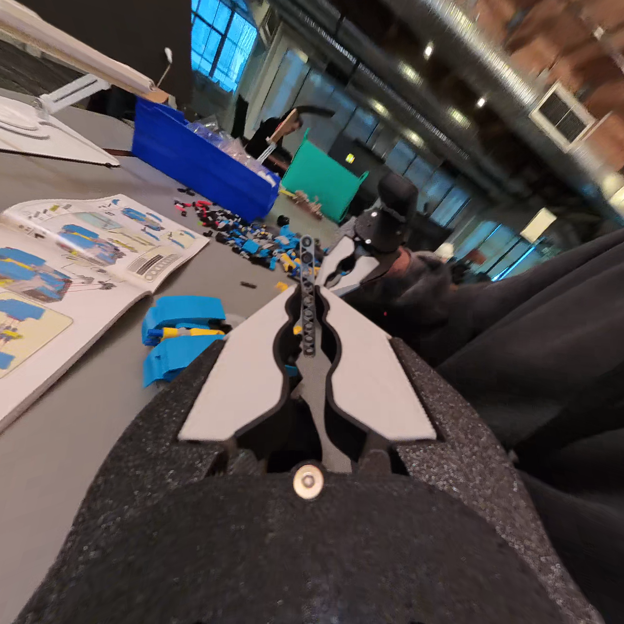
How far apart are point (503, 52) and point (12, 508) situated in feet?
14.311

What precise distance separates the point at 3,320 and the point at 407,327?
482 mm

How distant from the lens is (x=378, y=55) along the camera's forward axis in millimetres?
4378

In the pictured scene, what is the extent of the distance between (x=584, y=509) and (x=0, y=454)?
0.342 m

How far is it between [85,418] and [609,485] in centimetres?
34.1

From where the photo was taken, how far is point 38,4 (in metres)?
0.258

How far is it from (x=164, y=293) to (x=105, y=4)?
37.0cm

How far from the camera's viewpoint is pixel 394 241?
1.180 feet

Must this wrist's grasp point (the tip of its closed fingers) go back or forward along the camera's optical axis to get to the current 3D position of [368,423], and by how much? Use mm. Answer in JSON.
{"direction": "back", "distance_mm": 86}

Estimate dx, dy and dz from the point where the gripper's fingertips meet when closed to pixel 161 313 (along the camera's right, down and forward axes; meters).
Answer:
(-0.101, 0.016, 0.022)

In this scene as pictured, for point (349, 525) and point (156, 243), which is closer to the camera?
point (349, 525)

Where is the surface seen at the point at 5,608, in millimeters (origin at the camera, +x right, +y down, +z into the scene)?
(-109, 105, 93)

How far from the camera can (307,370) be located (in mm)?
297

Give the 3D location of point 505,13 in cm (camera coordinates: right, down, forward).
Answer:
(226.3, -350.0, 306.6)

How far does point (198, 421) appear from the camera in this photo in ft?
0.219

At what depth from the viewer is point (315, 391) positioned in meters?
0.276

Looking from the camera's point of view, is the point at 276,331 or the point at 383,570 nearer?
the point at 383,570

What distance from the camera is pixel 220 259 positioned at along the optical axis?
389 mm

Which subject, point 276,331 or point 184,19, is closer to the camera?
point 276,331

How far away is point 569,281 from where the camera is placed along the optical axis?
306 millimetres

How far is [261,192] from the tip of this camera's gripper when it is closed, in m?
0.481

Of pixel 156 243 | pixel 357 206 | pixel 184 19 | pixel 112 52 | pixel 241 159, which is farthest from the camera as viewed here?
pixel 357 206

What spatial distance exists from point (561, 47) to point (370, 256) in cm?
482.2

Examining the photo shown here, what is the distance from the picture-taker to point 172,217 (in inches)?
16.13

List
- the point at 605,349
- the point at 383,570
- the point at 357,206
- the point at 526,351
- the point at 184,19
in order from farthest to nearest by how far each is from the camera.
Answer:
1. the point at 357,206
2. the point at 184,19
3. the point at 526,351
4. the point at 605,349
5. the point at 383,570

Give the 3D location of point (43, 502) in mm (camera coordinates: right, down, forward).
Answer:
(-120, 85, 116)

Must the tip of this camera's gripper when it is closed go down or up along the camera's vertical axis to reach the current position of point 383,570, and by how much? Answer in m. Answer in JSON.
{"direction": "down", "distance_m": 0.055}
